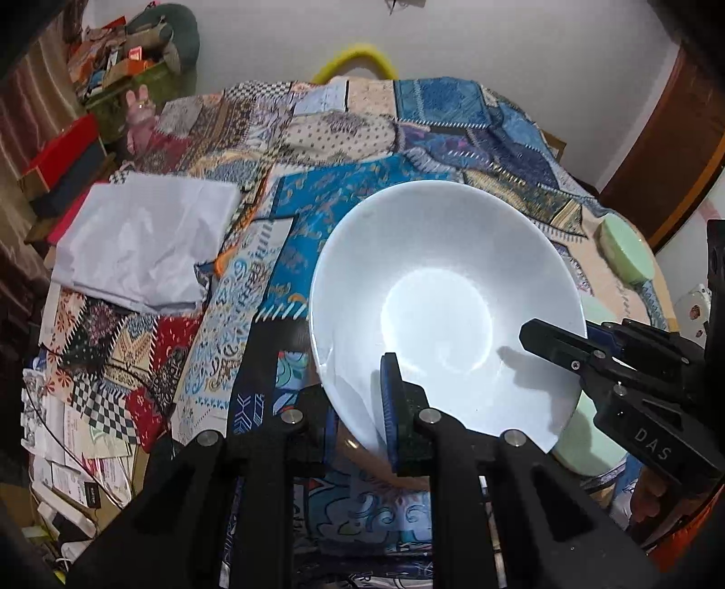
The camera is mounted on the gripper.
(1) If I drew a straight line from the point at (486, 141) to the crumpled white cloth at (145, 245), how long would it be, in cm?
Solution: 77.1 cm
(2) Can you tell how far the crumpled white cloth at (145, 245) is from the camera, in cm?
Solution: 39.9 cm
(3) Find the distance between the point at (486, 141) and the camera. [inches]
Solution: 21.7 in
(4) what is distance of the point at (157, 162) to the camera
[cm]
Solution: 54.5 cm
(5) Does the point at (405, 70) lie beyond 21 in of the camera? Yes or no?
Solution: yes
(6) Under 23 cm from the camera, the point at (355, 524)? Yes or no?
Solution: yes
